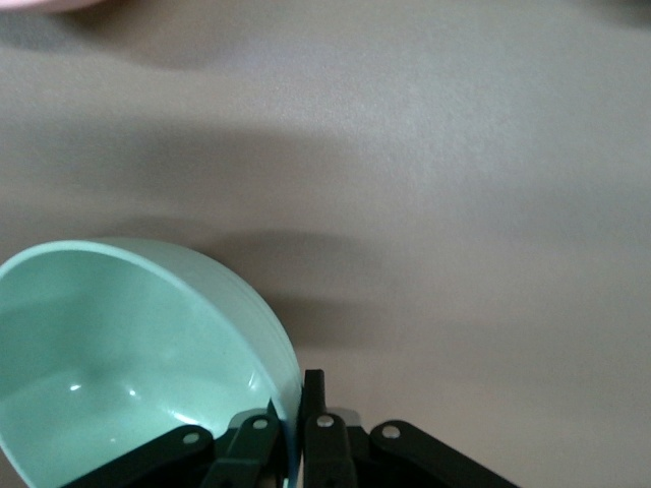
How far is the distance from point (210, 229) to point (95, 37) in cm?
9.7

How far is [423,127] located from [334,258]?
7.7cm

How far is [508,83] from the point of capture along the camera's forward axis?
0.180m

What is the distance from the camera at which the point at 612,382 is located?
8.90 inches

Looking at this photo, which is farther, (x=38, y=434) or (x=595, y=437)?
(x=595, y=437)

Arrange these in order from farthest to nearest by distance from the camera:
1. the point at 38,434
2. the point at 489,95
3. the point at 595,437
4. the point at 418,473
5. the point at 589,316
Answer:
the point at 595,437 > the point at 589,316 > the point at 489,95 > the point at 38,434 > the point at 418,473

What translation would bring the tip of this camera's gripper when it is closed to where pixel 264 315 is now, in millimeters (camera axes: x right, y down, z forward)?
(-12, -34, -20)

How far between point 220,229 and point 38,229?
90 millimetres

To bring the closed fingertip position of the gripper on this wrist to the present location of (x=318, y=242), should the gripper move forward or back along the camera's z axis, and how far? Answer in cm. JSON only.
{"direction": "forward", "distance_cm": 3.4}

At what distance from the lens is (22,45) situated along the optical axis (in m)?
0.170

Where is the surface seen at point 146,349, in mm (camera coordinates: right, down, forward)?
(-87, 50, 188)

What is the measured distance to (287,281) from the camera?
202 millimetres

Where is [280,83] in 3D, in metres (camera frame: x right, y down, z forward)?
(-0.022, -0.073, 0.178)

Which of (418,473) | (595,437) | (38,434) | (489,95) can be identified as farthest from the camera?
(595,437)

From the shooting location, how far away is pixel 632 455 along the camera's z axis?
0.240m

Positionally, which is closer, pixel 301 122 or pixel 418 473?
pixel 418 473

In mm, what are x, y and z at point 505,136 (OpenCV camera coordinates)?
(84, -52, 187)

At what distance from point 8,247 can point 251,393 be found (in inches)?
5.55

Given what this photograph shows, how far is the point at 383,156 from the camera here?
18.8 cm

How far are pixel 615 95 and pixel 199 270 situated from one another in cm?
20.2

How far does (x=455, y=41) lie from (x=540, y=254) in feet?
0.374

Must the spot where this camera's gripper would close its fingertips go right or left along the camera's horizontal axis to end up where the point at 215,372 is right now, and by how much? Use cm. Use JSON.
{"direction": "left", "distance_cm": 4.5}

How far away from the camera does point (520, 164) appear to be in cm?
19.1

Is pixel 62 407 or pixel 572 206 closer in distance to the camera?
pixel 62 407

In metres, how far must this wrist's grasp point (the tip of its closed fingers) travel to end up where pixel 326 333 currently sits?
0.050

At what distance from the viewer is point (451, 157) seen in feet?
0.619

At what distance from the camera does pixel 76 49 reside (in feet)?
0.562
